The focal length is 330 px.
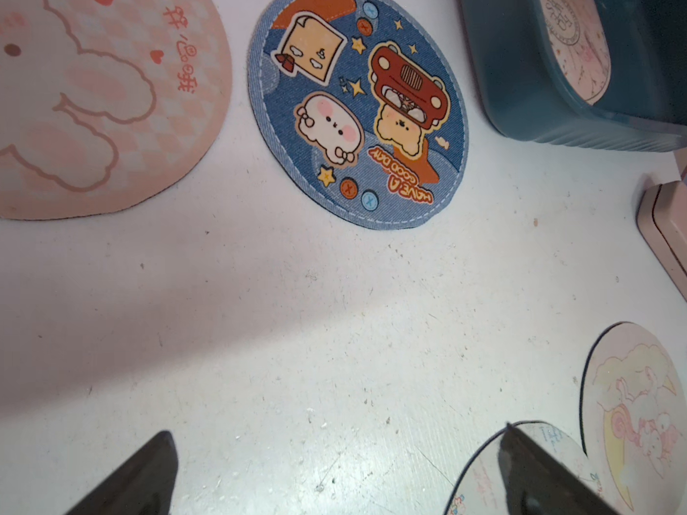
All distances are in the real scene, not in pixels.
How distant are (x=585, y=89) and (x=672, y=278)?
229 mm

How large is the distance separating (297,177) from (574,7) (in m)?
0.39

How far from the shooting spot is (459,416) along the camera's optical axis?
23.6 cm

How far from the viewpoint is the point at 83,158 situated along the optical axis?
162 millimetres

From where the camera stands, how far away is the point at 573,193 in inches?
13.42

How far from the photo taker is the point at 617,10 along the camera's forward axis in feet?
1.44

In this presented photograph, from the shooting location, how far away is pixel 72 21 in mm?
170

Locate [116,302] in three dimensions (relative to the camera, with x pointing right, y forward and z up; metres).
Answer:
(-0.112, 0.158, -0.021)

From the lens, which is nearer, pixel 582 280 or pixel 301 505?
pixel 301 505

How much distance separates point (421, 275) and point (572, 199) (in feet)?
0.69

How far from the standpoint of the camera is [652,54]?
448mm

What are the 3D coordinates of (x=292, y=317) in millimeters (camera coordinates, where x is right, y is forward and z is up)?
(-31, 195, -34)

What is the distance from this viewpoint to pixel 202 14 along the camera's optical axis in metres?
0.20

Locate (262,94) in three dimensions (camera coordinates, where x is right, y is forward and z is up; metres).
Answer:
(-0.052, 0.210, 0.097)

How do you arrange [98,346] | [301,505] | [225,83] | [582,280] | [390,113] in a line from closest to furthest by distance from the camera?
[98,346] → [301,505] → [225,83] → [390,113] → [582,280]

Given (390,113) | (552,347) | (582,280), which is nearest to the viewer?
(390,113)

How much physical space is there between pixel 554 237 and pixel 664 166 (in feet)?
0.86

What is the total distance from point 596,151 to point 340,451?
0.40 meters

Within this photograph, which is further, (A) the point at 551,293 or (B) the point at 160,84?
(A) the point at 551,293

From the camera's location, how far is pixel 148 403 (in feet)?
0.52

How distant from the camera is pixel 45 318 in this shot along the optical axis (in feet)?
0.48

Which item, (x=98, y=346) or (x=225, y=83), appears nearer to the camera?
(x=98, y=346)

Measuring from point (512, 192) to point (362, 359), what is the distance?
0.20 metres
